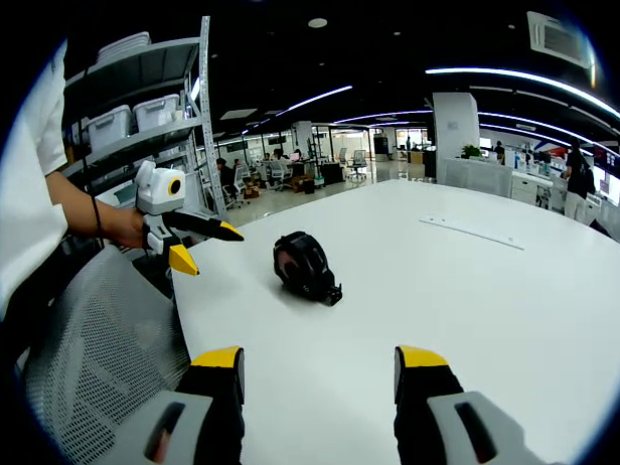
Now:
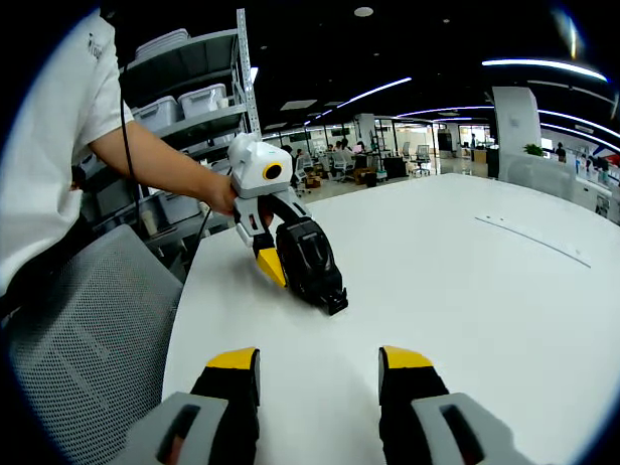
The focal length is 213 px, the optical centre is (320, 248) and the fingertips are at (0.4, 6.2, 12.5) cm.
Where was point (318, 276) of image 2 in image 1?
[317, 277]
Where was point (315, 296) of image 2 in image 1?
[318, 293]
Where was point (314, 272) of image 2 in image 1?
[315, 274]
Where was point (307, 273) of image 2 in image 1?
[310, 275]
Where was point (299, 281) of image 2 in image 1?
[303, 282]
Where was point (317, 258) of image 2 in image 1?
[319, 262]
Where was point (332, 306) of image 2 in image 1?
[333, 298]
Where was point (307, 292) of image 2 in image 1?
[311, 290]
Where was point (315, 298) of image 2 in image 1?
[318, 294]
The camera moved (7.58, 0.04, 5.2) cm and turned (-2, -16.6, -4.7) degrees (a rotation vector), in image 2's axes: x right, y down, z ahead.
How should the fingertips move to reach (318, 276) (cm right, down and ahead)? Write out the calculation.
Match in image 1: (317, 277)
Lens distortion: small
With the camera's turn undone = (317, 277) rotated by (2, 16.6, 4.7) degrees = (378, 273)
Disparity in x = 378 - 318 = 60 px
Pixels from centre = 378 - 320 = 58 px
Depth = (focal length · move right - pixels from centre · move ahead) / disparity = (213 · 7.58 - 58 · 5.2) / 60 = (1614.54 - 301.6) / 60 = 1312.94 / 60 = 21.9 cm
Right of the camera = (x - centre x) · depth / focal length = (318 - 320) · 21.9 / 213 = -0.2 cm
Down from the camera = (y - centre y) · depth / focal length = (276 - 248) · 21.9 / 213 = 2.9 cm
Offset = (right, down, depth) - fingertips = (-0.2, 2.9, 21.9) - (0.4, 6.2, 12.5) = (-0.6, -3.3, 9.4) cm
Would closing now pinch that exact spot? no
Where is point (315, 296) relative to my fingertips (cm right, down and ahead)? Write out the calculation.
Match in image 1: (318, 293)
Lens distortion: small
With the camera's turn undone = (318, 293) rotated by (2, 16.6, 4.7) degrees = (377, 289)
Disparity in x = 377 - 315 = 62 px
Pixels from centre = 377 - 320 = 57 px
Depth = (focal length · move right - pixels from centre · move ahead) / disparity = (213 · 7.58 - 57 · 5.2) / 62 = (1614.54 - 296.4) / 62 = 1318.14 / 62 = 21.3 cm
Right of the camera = (x - centre x) · depth / focal length = (315 - 320) · 21.3 / 213 = -0.5 cm
Down from the camera = (y - centre y) · depth / focal length = (296 - 248) · 21.3 / 213 = 4.8 cm
Offset = (right, down, depth) - fingertips = (-0.5, 4.8, 21.3) - (0.4, 6.2, 12.5) = (-0.9, -1.4, 8.8) cm
Would closing now pinch that exact spot? no
